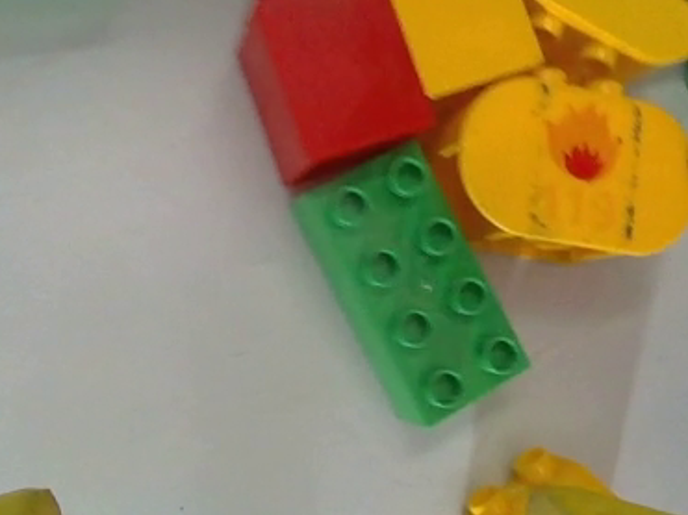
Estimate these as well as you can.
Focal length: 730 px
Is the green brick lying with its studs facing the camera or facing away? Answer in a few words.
Studs facing the camera

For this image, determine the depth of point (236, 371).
18.2 cm

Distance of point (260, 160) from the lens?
18.8 cm

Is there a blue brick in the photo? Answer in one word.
No

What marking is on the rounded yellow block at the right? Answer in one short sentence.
It has a flame picture in orange and red.

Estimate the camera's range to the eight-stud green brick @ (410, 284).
17.5 cm

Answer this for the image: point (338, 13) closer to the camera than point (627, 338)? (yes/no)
Yes

